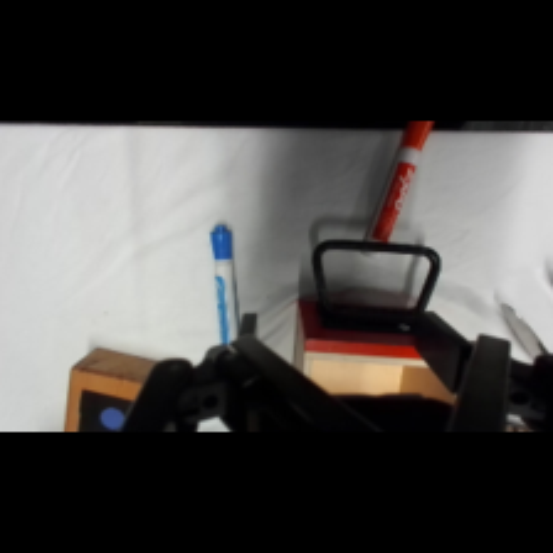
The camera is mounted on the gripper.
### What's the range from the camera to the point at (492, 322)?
In this image, the depth of the point at (492, 322) is roughly 29.5 cm.

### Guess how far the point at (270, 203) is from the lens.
The scene depth at the point at (270, 203) is 27.0 cm.

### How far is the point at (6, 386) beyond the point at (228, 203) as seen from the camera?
Along the optical axis, the point at (6, 386) is offset behind the point at (228, 203) by 4.4 cm.

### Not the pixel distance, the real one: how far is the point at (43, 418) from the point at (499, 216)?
A straight line from the point at (43, 418) to the point at (499, 216) would be 50.3 cm long.

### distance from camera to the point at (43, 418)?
The range from the camera to the point at (43, 418) is 32.3 cm.

